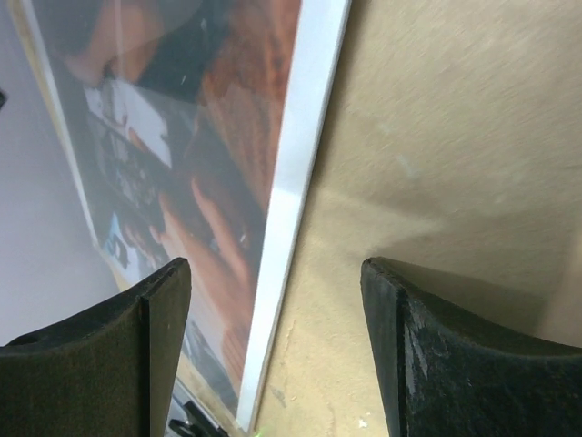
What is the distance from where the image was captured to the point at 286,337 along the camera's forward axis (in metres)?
0.221

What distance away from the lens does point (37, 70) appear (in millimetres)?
365

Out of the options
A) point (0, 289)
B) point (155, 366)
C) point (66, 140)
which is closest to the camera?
point (155, 366)

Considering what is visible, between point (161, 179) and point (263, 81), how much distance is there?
5.25 inches

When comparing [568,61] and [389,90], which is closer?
[568,61]

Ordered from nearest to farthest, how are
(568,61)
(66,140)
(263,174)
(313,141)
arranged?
1. (568,61)
2. (313,141)
3. (263,174)
4. (66,140)

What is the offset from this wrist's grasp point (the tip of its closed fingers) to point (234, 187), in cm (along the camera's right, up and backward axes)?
(-2.2, 3.3, -4.3)

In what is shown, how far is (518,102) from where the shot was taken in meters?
0.091

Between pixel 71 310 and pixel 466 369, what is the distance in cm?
60.0

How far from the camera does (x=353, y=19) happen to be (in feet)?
0.366

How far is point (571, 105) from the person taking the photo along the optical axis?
0.085 m

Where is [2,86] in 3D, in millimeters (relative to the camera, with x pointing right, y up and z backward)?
(-310, 142, -413)

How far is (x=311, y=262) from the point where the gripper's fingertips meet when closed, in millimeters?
29

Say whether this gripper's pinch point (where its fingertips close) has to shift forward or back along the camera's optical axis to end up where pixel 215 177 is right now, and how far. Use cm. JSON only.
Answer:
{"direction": "forward", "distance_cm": 5.2}

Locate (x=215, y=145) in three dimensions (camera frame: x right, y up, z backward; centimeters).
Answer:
(-3.6, 3.5, -18.7)

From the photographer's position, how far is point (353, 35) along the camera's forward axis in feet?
0.372

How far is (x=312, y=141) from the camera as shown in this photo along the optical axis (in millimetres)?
141

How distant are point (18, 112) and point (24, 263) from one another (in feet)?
0.610

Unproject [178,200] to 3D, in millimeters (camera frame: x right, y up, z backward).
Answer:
(-71, 11, -248)

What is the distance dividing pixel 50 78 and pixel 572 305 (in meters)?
0.401

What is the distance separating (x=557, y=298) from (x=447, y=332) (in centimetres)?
4.7

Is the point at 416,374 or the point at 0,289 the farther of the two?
the point at 0,289

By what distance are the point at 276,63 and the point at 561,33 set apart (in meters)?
0.083

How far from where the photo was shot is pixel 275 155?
15.9 cm

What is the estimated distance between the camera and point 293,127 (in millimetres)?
145

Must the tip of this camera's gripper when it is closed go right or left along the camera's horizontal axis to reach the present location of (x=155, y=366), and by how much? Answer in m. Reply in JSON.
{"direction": "left", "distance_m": 0.031}

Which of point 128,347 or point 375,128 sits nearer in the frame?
point 128,347
